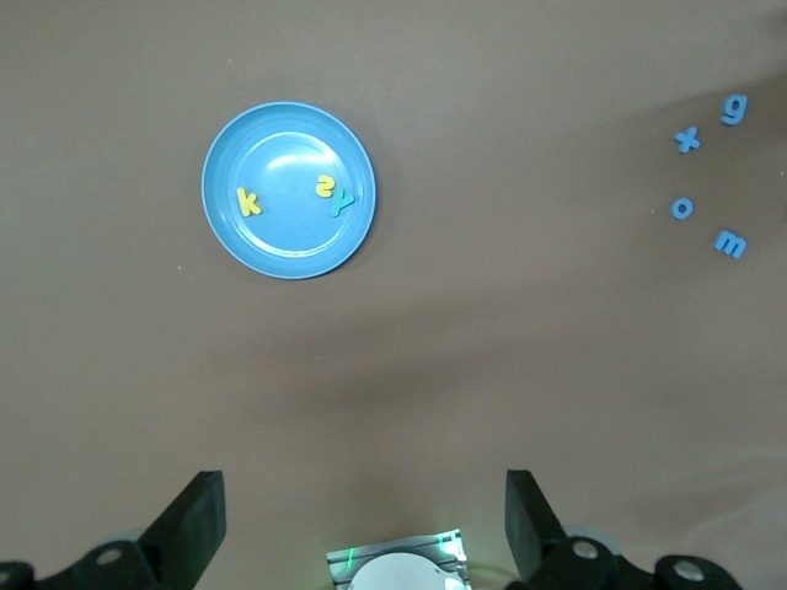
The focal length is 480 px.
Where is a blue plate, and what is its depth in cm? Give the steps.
Pixel: (288, 177)
Edges: (288, 102), (288, 278)
Size in pixels = 278 − 102 = 176 px
Physical size ≈ 19.8 cm
Distance = focal length × physical size / size in pixels = 480 × 19.8 / 176 = 54.0 cm
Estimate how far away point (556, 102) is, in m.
0.553
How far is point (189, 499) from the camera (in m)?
0.129
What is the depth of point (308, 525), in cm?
66.6
